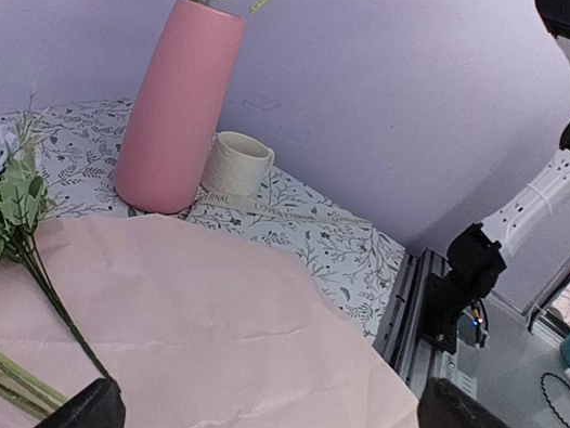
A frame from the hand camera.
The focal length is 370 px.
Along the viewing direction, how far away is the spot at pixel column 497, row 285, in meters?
0.715 m
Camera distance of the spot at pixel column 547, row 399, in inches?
18.4 in
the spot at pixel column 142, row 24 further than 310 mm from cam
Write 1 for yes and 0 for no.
1
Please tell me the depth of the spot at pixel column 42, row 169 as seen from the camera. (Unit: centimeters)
44.5 cm
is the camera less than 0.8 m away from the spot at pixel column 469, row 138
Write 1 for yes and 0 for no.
1
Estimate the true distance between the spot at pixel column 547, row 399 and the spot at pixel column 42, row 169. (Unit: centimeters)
88.2 cm
